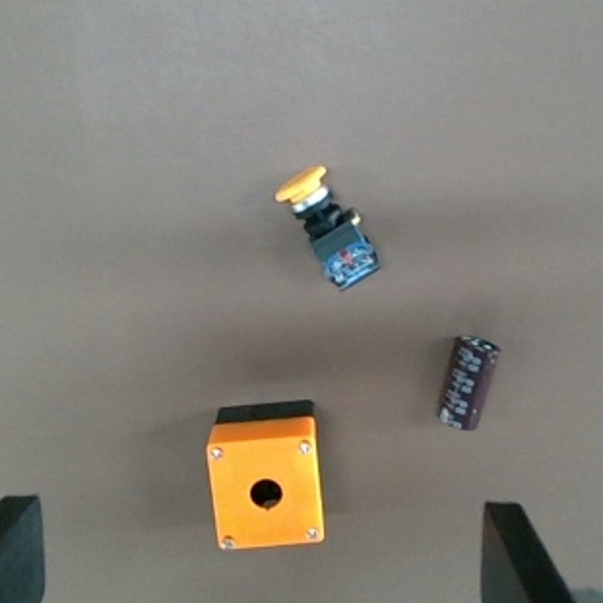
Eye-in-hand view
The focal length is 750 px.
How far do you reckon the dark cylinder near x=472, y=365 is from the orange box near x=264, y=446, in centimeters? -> about 15.3 centimeters
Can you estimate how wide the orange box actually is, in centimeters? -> about 7.2 centimeters
